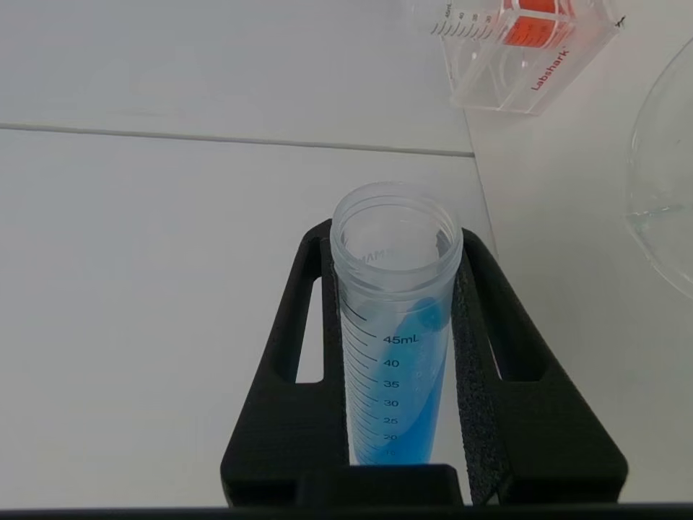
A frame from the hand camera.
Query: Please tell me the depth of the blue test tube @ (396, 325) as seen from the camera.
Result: The blue test tube @ (396, 325) sits 11.3 centimeters from the camera.
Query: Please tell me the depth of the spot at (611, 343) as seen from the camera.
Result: The spot at (611, 343) sits 30.6 centimeters from the camera.
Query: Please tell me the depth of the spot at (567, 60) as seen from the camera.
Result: The spot at (567, 60) sits 30.4 centimeters from the camera.
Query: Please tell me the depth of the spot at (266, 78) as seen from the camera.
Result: The spot at (266, 78) sits 42.9 centimeters from the camera.
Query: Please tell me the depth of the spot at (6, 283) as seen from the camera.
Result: The spot at (6, 283) sits 31.9 centimeters from the camera.
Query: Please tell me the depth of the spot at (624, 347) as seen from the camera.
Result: The spot at (624, 347) sits 29.5 centimeters from the camera.
